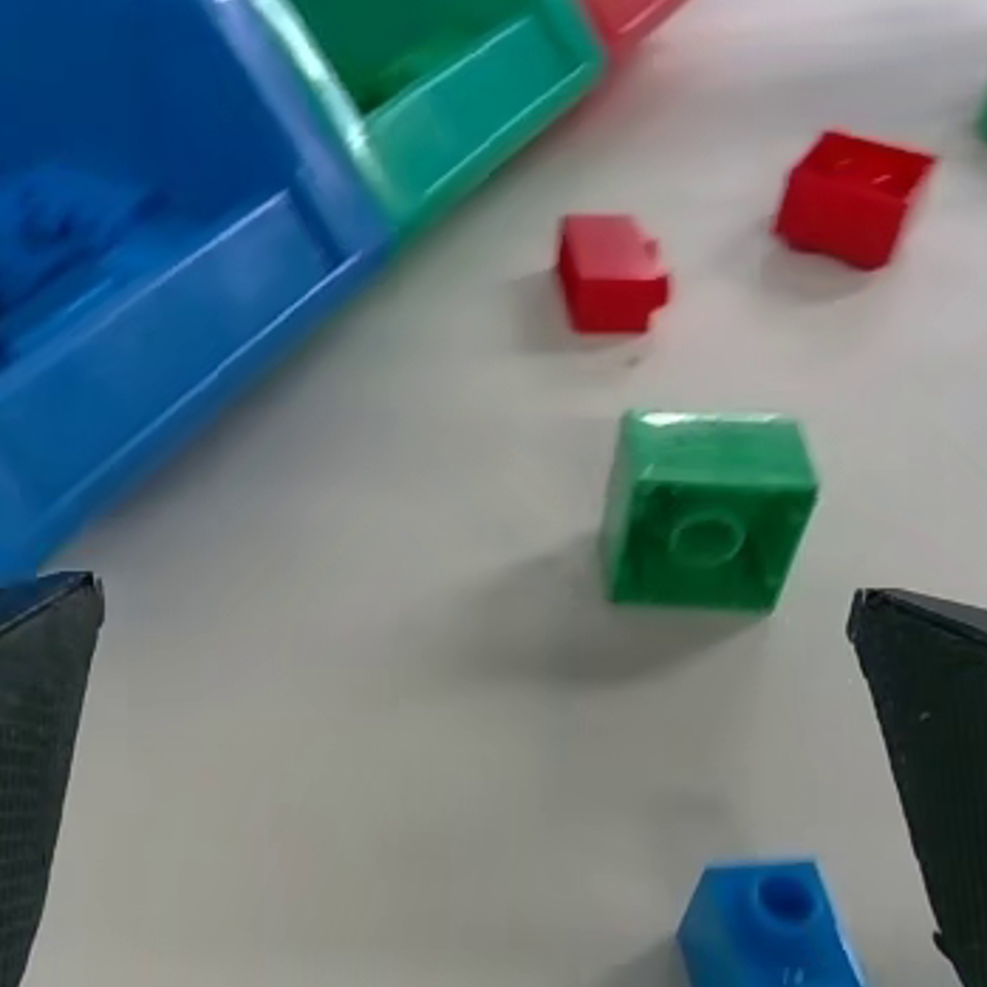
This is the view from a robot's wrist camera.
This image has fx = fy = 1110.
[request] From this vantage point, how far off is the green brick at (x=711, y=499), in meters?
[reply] 0.193 m
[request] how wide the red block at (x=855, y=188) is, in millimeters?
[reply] 31 mm
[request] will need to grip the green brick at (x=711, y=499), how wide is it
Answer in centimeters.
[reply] 3.5 cm
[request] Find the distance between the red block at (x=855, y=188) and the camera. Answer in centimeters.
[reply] 28.1 cm
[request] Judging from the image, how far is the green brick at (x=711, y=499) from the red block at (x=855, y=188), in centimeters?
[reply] 13.7 cm
